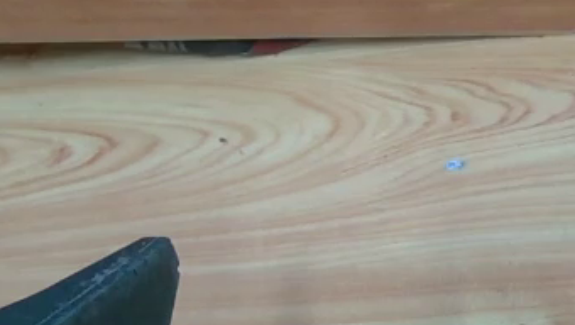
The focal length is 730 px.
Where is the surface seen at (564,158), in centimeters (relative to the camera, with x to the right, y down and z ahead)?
(9.7, -0.2, 24.7)

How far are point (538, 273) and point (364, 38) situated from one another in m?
0.118

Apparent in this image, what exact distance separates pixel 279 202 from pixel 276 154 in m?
0.020

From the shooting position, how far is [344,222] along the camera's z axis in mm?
250

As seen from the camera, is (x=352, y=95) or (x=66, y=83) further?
(x=66, y=83)

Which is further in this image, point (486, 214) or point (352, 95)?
point (352, 95)

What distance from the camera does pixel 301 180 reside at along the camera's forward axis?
262 millimetres

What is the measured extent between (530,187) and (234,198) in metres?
0.104

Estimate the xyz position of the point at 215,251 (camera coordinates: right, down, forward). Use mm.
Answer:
(-23, 30, 254)

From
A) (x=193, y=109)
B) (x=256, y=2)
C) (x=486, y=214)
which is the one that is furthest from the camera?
(x=193, y=109)

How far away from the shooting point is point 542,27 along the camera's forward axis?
0.272m

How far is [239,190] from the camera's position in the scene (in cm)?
26.5

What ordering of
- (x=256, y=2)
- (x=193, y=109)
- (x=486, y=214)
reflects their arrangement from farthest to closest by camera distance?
(x=193, y=109) → (x=256, y=2) → (x=486, y=214)

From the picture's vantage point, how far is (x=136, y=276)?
0.132 meters

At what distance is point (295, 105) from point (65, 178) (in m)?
0.089

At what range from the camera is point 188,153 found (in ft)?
0.911

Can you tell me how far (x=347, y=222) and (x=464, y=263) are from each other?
4.2 centimetres

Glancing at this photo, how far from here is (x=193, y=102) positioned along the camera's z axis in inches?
11.42

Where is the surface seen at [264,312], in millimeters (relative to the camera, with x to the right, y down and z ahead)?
(-7, 48, 238)

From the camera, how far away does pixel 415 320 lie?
0.226m

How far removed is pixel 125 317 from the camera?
0.128 meters
